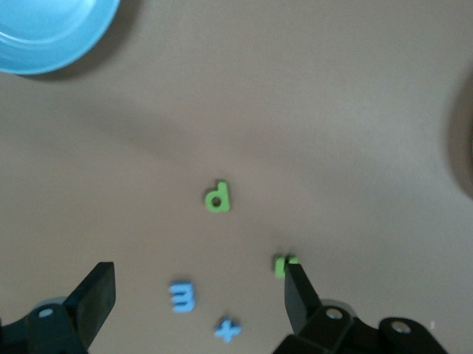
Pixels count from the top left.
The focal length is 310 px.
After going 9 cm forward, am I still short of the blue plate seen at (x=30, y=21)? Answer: yes
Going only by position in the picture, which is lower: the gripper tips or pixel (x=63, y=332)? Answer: pixel (x=63, y=332)
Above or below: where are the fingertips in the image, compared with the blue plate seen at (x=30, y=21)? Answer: below
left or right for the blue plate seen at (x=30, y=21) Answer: left
